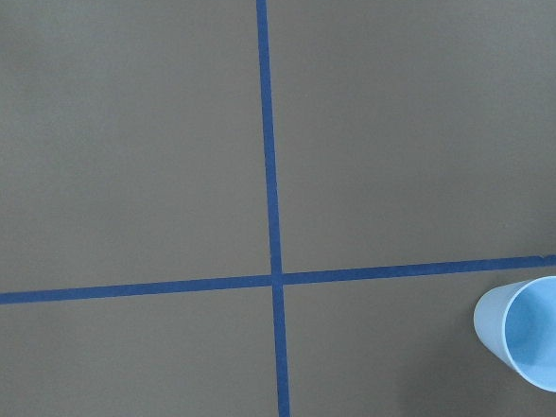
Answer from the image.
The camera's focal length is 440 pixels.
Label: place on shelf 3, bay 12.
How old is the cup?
can't tell from the photo
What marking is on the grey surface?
crossing blue lines
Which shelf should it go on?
shelf 3
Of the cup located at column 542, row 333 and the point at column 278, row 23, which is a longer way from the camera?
point at column 278, row 23
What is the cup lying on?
The cup is lying on a grey surface with lines on it.
